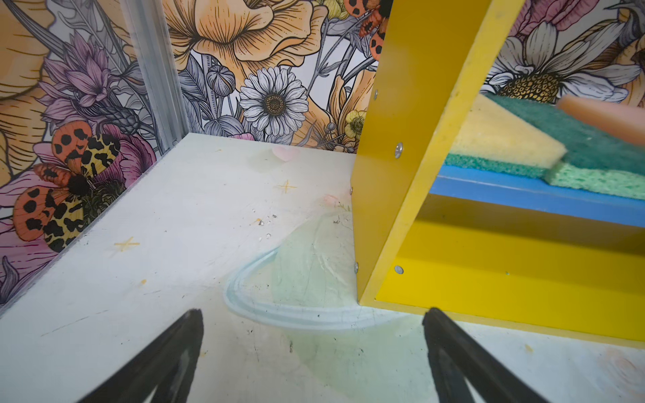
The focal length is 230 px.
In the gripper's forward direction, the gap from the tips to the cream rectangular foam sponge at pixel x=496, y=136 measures 0.067 metres.
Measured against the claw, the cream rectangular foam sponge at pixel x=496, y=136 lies right.
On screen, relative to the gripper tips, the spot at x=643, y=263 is higher.
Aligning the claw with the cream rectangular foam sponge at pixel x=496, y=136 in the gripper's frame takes 0.106 metres to the right and 0.057 metres up.
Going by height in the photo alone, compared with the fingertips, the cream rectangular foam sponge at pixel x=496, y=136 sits higher.
